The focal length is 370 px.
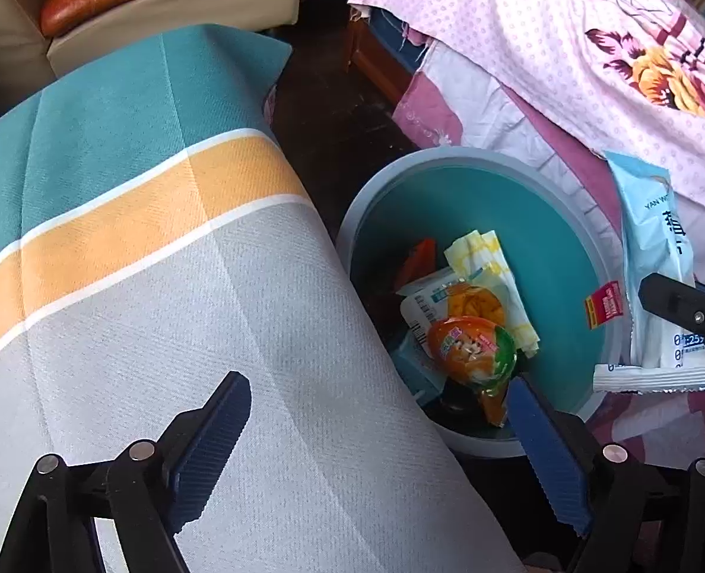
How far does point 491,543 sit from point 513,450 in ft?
0.24

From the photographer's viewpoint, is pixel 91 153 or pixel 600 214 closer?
pixel 91 153

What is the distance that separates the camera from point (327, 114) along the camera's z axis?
2.866 feet

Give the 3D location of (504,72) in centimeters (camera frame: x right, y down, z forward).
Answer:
(16.2, -23.4, 32.1)

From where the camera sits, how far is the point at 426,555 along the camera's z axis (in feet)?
0.40

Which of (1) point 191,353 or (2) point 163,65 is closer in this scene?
(1) point 191,353

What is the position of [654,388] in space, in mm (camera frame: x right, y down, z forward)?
(142, 49, 124)

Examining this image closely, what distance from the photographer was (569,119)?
278 mm

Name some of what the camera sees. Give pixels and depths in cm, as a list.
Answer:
- packet (653,252): 12.8 cm
- round bin (386,181): 24.7 cm
- pink floral sheet (564,44): 23.7 cm
- orange jelly cup (469,350): 24.5 cm

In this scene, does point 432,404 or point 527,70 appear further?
point 527,70

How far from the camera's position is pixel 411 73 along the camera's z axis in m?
0.50

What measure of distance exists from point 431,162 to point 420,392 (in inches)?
6.80

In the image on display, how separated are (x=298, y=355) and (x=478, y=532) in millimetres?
115

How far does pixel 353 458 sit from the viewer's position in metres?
0.14

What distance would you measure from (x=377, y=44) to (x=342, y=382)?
63.2 centimetres

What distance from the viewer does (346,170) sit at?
0.82 metres

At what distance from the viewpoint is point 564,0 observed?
0.727 ft

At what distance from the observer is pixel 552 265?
0.31 meters
